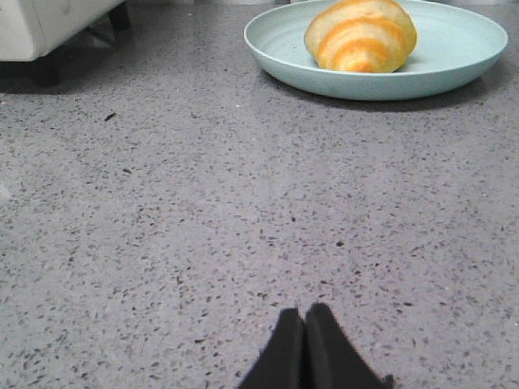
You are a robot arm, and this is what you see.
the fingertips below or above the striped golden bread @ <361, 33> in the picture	Below
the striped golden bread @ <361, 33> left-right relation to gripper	Right
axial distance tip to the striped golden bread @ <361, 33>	10 in
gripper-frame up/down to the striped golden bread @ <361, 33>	3 in up
